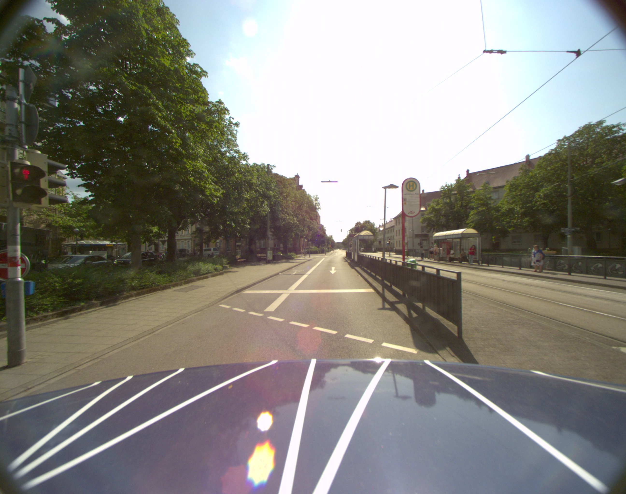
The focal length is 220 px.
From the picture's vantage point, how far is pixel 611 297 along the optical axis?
22.7 feet

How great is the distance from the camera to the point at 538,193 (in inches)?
1047

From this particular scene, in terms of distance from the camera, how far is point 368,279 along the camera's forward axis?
10611mm

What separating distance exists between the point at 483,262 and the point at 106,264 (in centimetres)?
2690

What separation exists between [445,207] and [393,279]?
46.8 metres

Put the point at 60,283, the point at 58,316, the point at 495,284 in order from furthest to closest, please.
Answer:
the point at 495,284 > the point at 60,283 > the point at 58,316

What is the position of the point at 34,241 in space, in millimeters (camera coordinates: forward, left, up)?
(8788, 11177, 333)

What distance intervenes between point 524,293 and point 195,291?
12.0 metres

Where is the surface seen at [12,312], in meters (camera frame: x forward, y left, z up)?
(3.06, 4.20, -0.88)

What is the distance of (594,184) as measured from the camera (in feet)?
74.1

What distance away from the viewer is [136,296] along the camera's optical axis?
7.04 metres

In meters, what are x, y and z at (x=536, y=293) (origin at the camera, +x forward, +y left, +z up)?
(7.64, -7.73, -1.54)

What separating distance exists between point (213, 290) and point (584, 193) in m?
31.1

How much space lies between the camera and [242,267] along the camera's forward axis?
17.6m

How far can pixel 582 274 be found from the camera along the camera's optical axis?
10325mm

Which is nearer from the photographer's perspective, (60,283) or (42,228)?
(60,283)

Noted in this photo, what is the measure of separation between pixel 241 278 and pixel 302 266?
9.82 meters

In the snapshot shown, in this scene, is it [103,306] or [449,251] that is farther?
[449,251]

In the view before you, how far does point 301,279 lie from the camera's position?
1191cm

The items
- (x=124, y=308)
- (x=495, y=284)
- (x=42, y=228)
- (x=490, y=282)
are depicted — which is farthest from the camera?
(x=42, y=228)

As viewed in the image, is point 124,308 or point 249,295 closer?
point 124,308

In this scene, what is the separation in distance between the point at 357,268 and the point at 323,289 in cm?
796

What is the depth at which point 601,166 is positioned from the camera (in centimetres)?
2170
